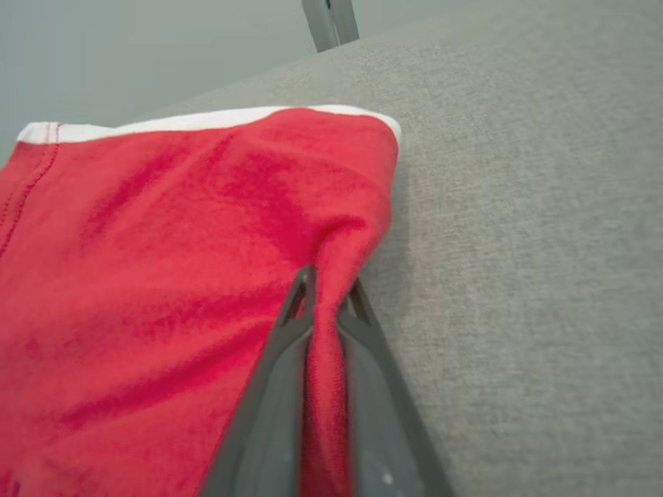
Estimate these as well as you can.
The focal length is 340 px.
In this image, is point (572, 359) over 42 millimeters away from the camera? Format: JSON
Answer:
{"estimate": true}
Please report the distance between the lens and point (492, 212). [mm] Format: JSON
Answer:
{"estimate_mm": 133}
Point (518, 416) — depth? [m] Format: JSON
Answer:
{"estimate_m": 0.094}
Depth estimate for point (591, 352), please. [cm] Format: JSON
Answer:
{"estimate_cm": 9.8}
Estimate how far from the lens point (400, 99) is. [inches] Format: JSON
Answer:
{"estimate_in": 7.7}
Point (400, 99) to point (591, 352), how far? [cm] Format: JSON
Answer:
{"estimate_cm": 15.3}
